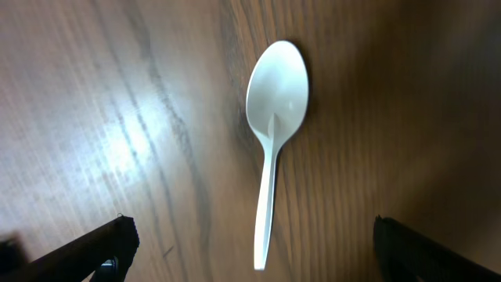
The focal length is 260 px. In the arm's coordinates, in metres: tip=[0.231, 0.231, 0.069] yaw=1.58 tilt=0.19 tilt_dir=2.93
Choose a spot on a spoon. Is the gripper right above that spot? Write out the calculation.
Spoon: at (277, 91)
Where the gripper would land: (246, 158)
Error right in the picture ≈ 0.018 m
Error up in the picture ≈ 0.047 m
Picture right, in the arm's axes = (cos(yaw), sin(yaw)) = (cos(1.58), sin(1.58)) = (-0.009, 1.000)
Picture up, in the arm's axes = (-sin(yaw), cos(yaw)) = (-1.000, -0.009)
Move = error right × picture right + error up × picture up = 0.018 × (-0.009, 1.000) + 0.047 × (-1.000, -0.009) = (-0.047, 0.018) m
New position = tip + move = (0.231, 0.231) + (-0.047, 0.018) = (0.184, 0.249) m
Distance to move = √((-0.047)² + 0.018²) = 0.050 m
Lined up (within 0.02 m)? 0.050 ≥ 0.02, so no
